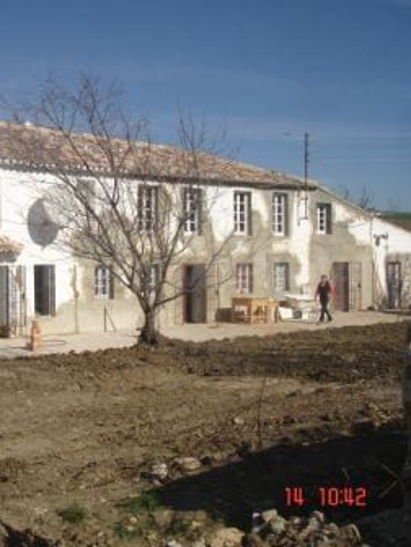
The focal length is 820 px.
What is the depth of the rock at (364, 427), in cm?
828.9
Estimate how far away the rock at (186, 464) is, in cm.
757.0
